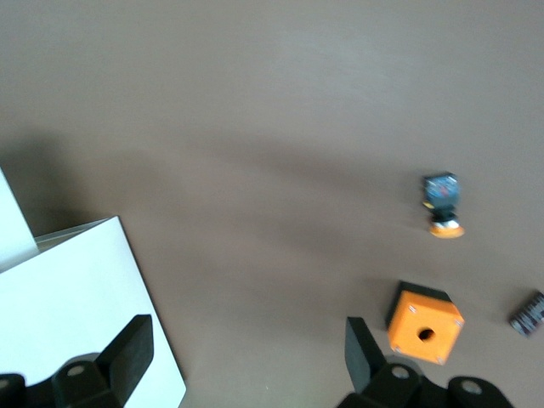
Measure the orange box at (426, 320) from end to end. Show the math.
Actual size ≈ 8.6 cm
Opposite edges: (416, 358), (433, 297)
Size in pixels = √((433 − 416)² + (358 − 297)²) = 63 px
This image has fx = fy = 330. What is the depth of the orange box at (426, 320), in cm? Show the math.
Depth = focal length × actual size ÷ size in pixels = 330 × 8.6 ÷ 63 = 45.0 cm
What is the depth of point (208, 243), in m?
0.52
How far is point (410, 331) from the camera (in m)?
0.44
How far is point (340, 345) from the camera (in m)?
0.54
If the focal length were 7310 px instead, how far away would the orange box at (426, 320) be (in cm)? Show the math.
Depth = focal length × actual size ÷ size in pixels = 7310 × 8.6 ÷ 63 = 997.9 cm
